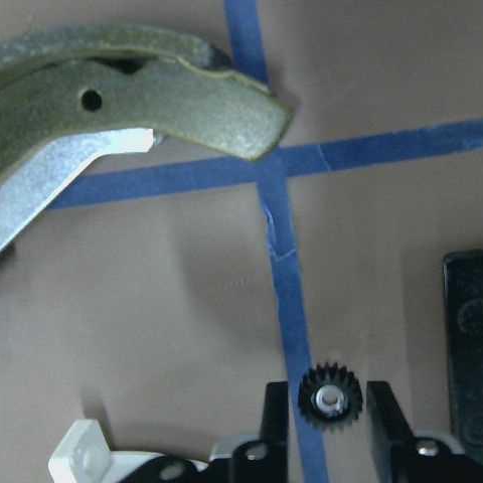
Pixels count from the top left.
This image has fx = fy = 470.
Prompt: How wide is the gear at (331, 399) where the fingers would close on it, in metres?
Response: 0.021 m

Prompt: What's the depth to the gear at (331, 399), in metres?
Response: 0.162 m

